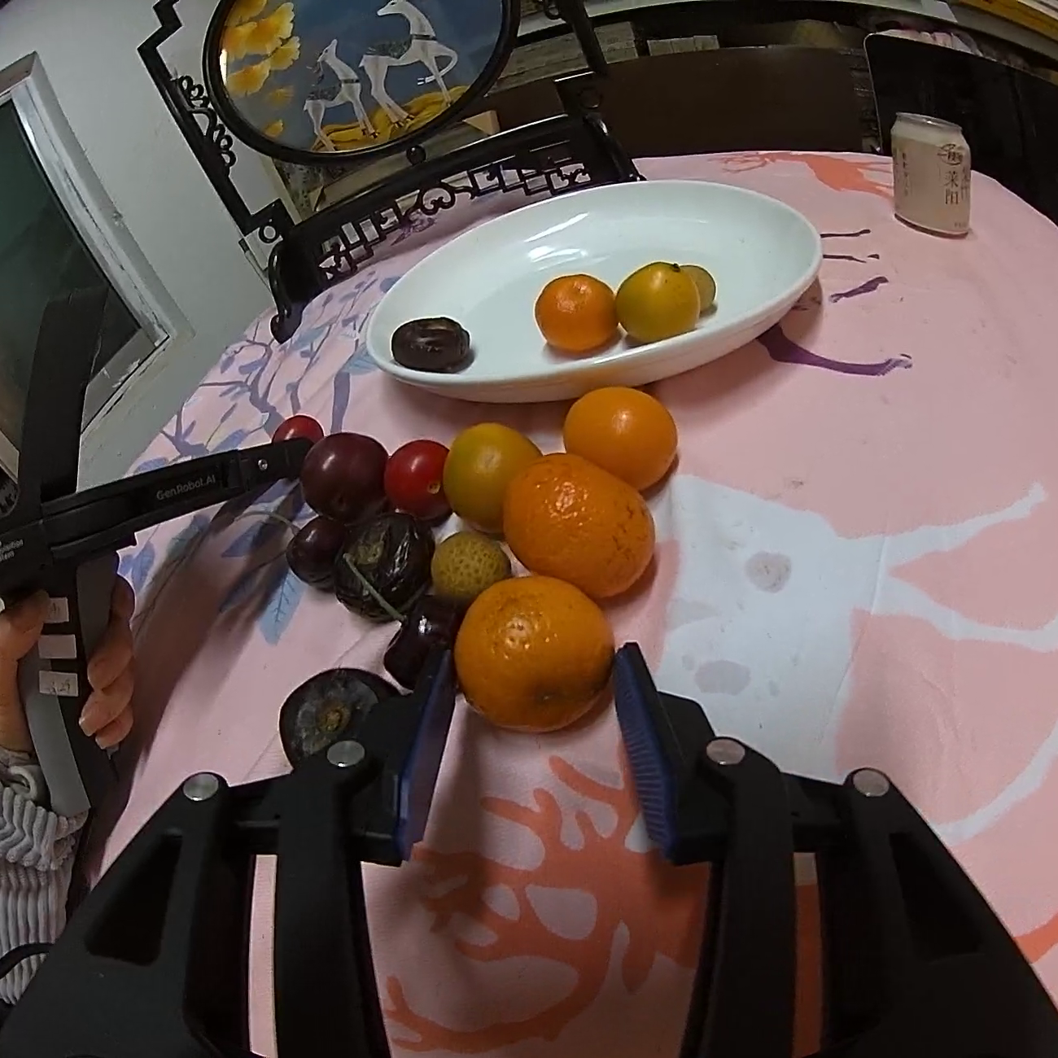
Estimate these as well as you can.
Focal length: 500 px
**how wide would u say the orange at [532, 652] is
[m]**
Maybe 0.038 metres.

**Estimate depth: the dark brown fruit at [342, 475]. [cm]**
Somewhere near 18.7 centimetres.

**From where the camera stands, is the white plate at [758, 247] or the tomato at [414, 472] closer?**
It looks like the tomato is nearer.

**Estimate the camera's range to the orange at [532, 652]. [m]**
I'd estimate 0.109 metres.

